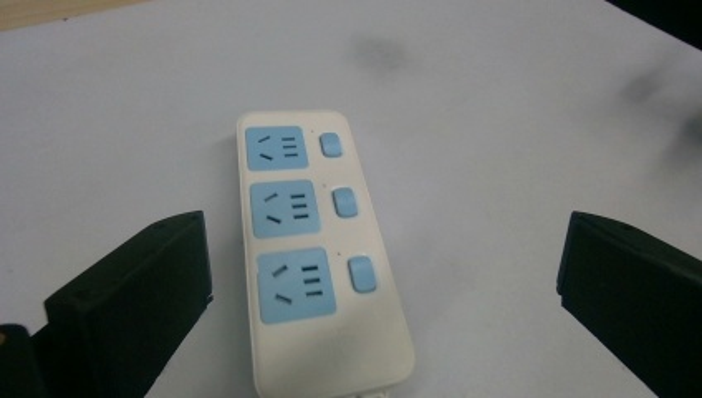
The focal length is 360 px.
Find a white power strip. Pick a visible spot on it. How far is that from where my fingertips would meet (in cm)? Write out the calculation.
Where the fingertips would meet: pixel (381, 223), depth ≈ 11.4 cm
White power strip: pixel (331, 350), depth ≈ 15.9 cm
Ahead = object depth - fingertip depth = 15.9 - 11.4 = 4.5 cm
Right of the fingertips ≈ -1.8 cm
Down from the fingertips ≈ 6.0 cm
Straight-line distance = sqrt(ahead^2 + right^2 + down^2) = sqrt(4.5^2 + (-1.8)^2 + 6.0^2) = 7.7 cm
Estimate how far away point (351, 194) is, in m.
0.21
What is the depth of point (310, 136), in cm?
22.3
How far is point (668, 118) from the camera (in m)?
0.36
